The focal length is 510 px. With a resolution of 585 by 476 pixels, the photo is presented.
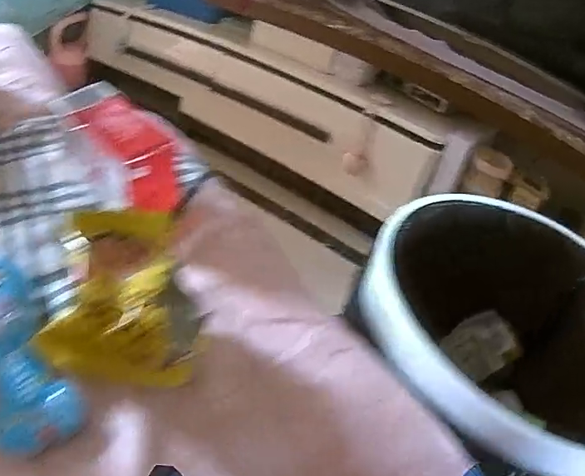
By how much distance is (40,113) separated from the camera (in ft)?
1.09

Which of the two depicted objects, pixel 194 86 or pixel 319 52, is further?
pixel 194 86

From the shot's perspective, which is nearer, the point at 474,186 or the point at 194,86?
the point at 474,186

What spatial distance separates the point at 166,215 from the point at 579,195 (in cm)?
114.5

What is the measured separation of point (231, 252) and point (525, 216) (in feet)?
0.65

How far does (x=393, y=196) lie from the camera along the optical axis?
1091 mm

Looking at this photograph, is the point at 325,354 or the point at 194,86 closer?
the point at 325,354

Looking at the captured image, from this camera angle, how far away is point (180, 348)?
0.18 m

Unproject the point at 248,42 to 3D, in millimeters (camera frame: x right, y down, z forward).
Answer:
(-108, -478, 1195)

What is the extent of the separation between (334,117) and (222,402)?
0.98 metres

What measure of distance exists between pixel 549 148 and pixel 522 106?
107 millimetres

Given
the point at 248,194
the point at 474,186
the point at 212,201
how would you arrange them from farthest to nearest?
the point at 248,194 > the point at 474,186 > the point at 212,201

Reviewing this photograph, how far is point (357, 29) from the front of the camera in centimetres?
106.4

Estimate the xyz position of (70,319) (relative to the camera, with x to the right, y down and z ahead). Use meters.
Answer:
(-0.075, 0.024, 0.161)

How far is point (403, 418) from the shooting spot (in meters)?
0.19

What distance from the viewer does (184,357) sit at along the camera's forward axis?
17.9cm

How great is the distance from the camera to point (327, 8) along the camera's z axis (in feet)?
3.79

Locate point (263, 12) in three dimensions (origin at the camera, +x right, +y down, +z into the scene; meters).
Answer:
(-0.070, -0.527, 1.117)

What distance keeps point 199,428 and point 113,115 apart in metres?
0.16

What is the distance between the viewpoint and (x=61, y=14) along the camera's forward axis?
4.400 ft

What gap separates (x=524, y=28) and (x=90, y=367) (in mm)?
1143

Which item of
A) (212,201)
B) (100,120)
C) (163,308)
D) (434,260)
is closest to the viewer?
(163,308)

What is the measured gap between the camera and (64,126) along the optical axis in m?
0.24
